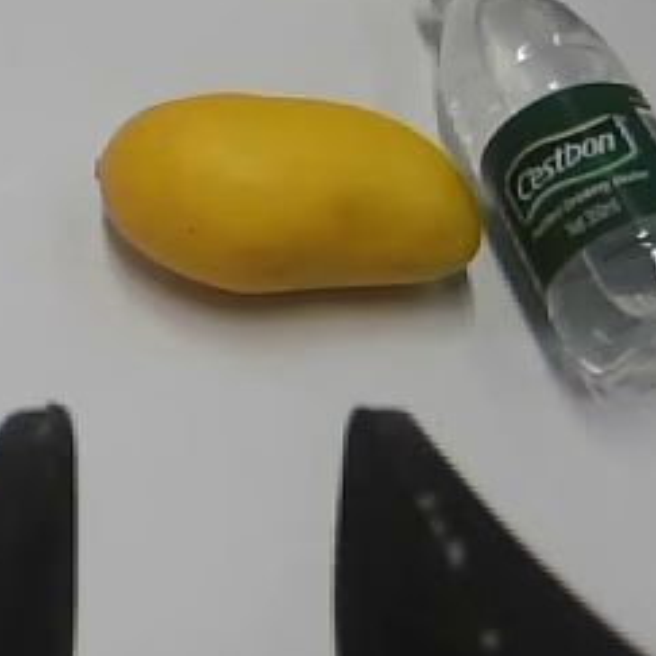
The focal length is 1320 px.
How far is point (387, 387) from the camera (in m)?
0.411
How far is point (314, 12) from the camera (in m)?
0.522
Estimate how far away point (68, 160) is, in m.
0.462
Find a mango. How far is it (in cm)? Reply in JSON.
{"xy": [249, 195], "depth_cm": 39.6}
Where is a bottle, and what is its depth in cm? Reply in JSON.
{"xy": [641, 271], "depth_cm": 39.3}
